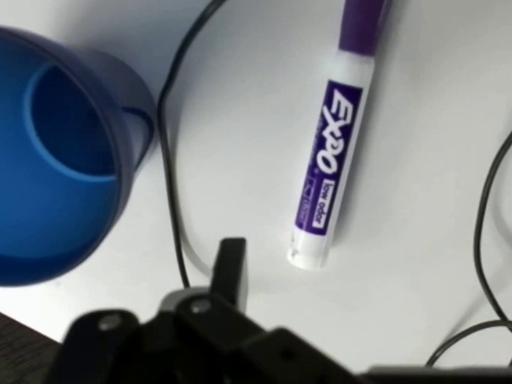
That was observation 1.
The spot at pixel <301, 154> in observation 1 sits 23.0cm from the camera.
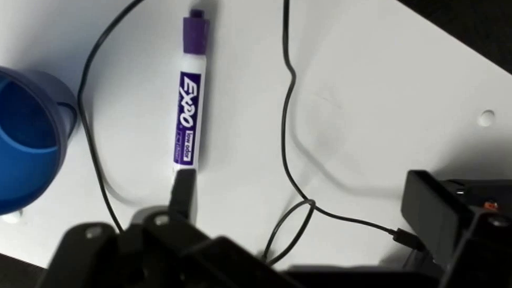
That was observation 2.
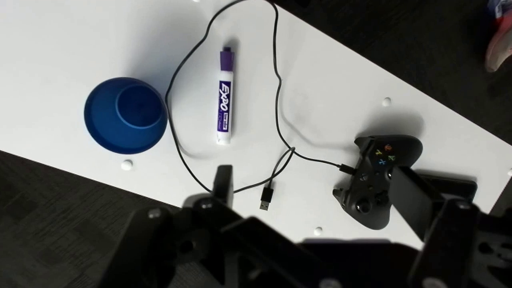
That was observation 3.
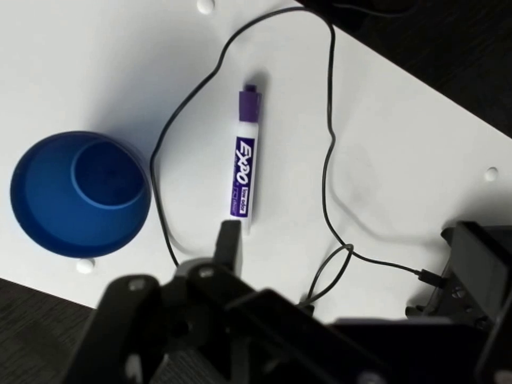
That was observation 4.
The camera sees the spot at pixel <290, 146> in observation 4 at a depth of 33.3cm.
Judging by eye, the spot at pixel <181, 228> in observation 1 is 24.4cm from the camera.
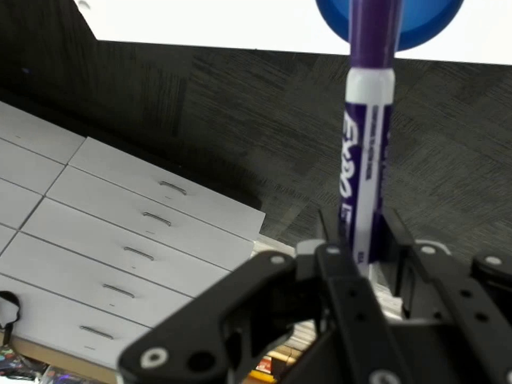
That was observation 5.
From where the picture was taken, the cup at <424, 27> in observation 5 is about 19.9cm away.
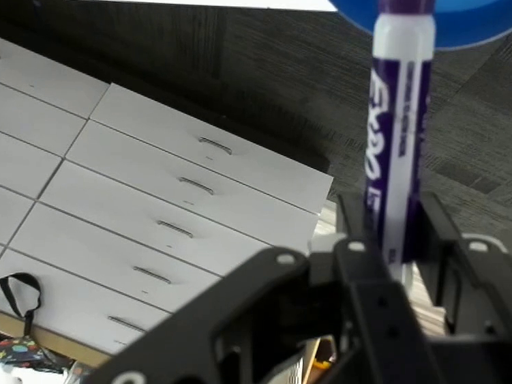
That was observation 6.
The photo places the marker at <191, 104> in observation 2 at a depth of 26.4cm.
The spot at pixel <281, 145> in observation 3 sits 41.7cm from the camera.
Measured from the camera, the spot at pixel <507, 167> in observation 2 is 34.1cm away.
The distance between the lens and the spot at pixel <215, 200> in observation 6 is 152.7cm.
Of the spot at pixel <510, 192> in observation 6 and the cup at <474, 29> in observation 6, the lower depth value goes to the cup at <474, 29> in observation 6.
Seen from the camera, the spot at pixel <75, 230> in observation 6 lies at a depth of 145.3cm.
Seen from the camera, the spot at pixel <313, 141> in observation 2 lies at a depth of 30.2cm.
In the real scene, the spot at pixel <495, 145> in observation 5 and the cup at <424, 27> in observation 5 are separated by 105.5cm, point to point.
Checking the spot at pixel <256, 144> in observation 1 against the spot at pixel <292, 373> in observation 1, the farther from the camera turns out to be the spot at pixel <256, 144> in observation 1.
